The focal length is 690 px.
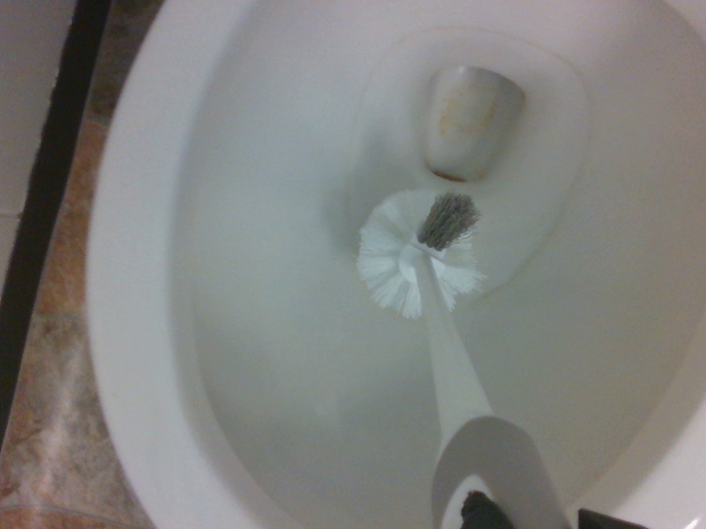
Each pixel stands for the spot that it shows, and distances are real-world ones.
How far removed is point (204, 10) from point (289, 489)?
0.815ft

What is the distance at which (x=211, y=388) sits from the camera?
0.37 metres

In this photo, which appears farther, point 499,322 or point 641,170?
point 499,322

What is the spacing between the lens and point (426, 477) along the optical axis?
41.5 centimetres

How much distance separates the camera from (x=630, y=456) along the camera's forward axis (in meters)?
0.34

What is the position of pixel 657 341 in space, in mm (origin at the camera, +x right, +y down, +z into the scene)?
(161, 41, 369)

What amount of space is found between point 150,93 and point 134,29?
1.322 feet

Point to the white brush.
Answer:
(437, 330)

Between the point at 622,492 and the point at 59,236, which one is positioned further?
the point at 59,236

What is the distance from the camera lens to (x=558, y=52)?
1.552 feet

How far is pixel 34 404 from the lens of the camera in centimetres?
70.9

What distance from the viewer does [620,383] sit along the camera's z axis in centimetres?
38.1

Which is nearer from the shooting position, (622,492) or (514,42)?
(622,492)

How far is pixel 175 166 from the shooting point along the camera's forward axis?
33.9cm

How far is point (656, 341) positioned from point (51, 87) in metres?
0.53

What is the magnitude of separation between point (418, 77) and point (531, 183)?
0.12 meters

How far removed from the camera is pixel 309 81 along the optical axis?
442 millimetres

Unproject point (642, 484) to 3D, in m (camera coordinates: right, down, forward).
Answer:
(0.134, 0.102, 0.324)
